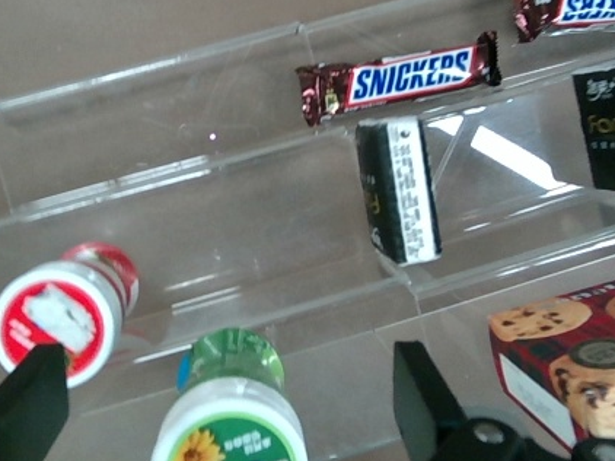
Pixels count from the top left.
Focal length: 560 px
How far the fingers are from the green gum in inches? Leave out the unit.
2.2
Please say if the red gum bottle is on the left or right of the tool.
left
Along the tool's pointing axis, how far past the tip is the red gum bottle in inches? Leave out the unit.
3.6
